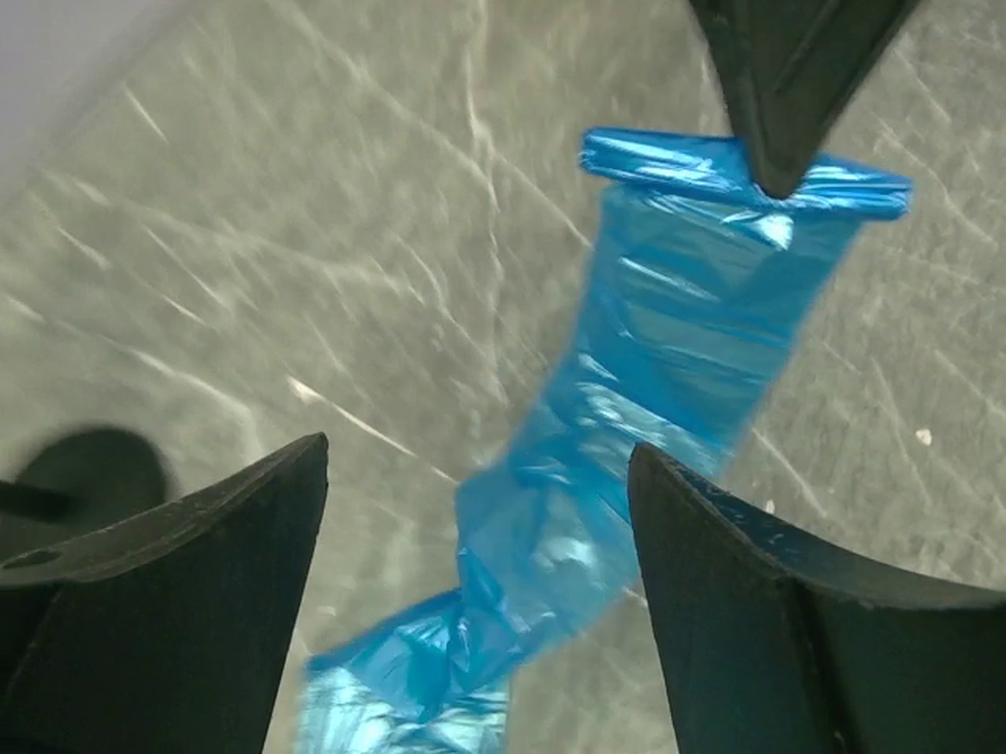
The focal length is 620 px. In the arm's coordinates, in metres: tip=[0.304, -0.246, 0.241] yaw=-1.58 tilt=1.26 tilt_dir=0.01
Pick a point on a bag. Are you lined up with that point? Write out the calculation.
Bag: pixel (676, 362)
Going straight down, the gripper lands at: (515, 555)
Offset right in the picture ≈ 0.070 m
Offset up in the picture ≈ 0.061 m
Picture right, in the arm's axes = (cos(yaw), sin(yaw)) = (cos(-1.58), sin(-1.58)) = (-0.009, -1.000)
Picture up, in the arm's axes = (-sin(yaw), cos(yaw)) = (1.000, -0.009)
Move = offset right × picture right + offset up × picture up = 0.070 × (-0.009, -1.000) + 0.061 × (1.000, -0.009) = (0.060, -0.071) m
Goal = tip + move = (0.304, -0.246) + (0.060, -0.071) = (0.364, -0.317) m
Distance to move = √(0.060² + (-0.071)²) = 0.093 m
Lined up (within 0.02 m)? 0.093 ≥ 0.02, so no
